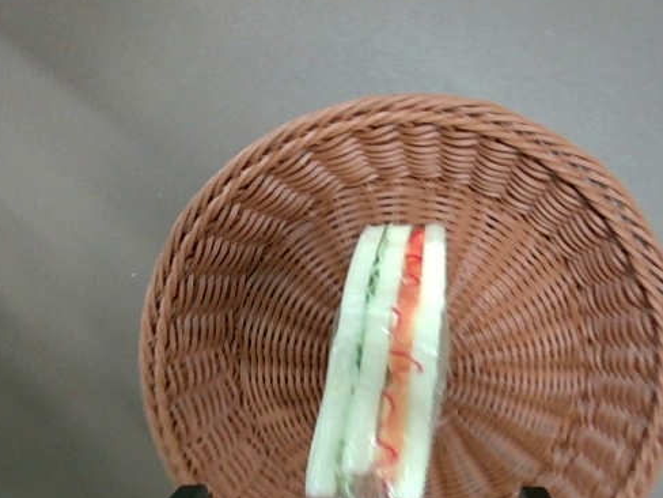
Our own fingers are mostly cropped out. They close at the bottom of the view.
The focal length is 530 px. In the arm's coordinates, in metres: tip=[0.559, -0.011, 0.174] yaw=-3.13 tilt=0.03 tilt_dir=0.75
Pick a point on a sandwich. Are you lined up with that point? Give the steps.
Sandwich: at (381, 366)
Spot straight below the gripper: (381, 419)
Gap right in the picture ~ -0.001 m
Gap up in the picture ~ 0.018 m
Picture right, in the arm's axes = (cos(yaw), sin(yaw)) = (cos(-3.13), sin(-3.13)) = (-1.000, -0.012)
Picture up, in the arm's axes = (-sin(yaw), cos(yaw)) = (0.012, -1.000)
Move = gap right * picture right + gap up * picture up = -0.001 * (-1.000, -0.012) + 0.018 * (0.012, -1.000) = (0.001, -0.018) m
Goal = tip + move = (0.559, -0.011) + (0.001, -0.018) = (0.560, -0.029) m
Length of the move = sqrt(0.001**2 + (-0.018)**2) = 0.018 m
Lined up (within 0.02 m)? 0.018 < 0.02, so yes
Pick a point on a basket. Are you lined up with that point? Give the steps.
Basket: at (565, 334)
Spot straight below the gripper: (381, 419)
Gap right in the picture ~ 0.104 m
Gap up in the picture ~ 0.016 m
Picture right, in the arm's axes = (cos(yaw), sin(yaw)) = (cos(-3.13), sin(-3.13)) = (-1.000, -0.012)
Picture up, in the arm's axes = (-sin(yaw), cos(yaw)) = (0.012, -1.000)
Move = gap right * picture right + gap up * picture up = 0.104 * (-1.000, -0.012) + 0.016 * (0.012, -1.000) = (-0.104, -0.017) m
Goal = tip + move = (0.559, -0.011) + (-0.104, -0.017) = (0.455, -0.028) m
Length of the move = sqrt((-0.104)**2 + (-0.017)**2) = 0.105 m
Lined up (within 0.02 m)? 0.105 >= 0.02, so no
